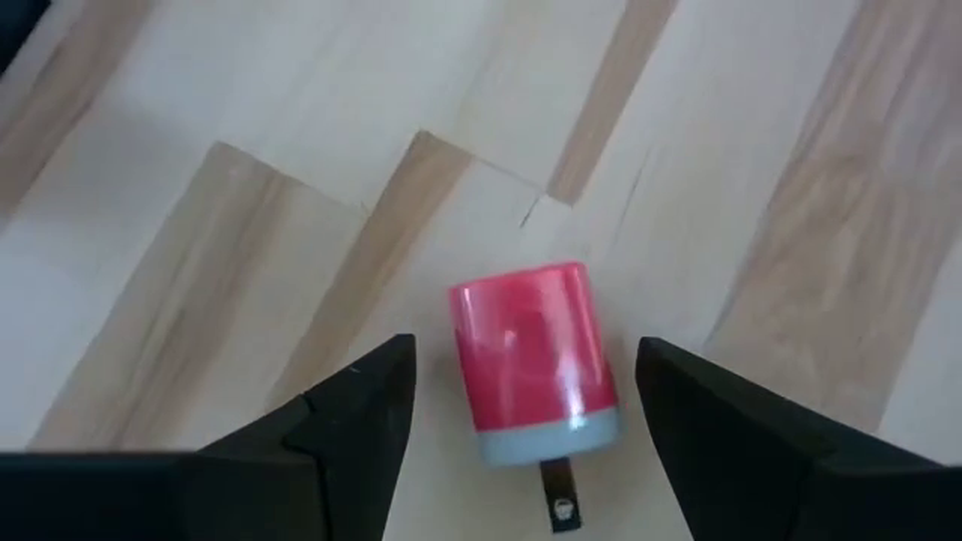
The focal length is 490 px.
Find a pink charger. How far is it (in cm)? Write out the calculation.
Position in the image: (543, 398)
Endpoints: (514, 273), (556, 458)
Apparent span = √((556 - 514)² + (458 - 273)²) = 190 px
Real span ≈ 3.9 cm
Distance = focal length × real span / apparent span = 490 × 3.9 / 190 = 10.1 cm
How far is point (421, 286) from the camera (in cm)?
11.8
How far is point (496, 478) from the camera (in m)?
0.113
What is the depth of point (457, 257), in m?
0.119
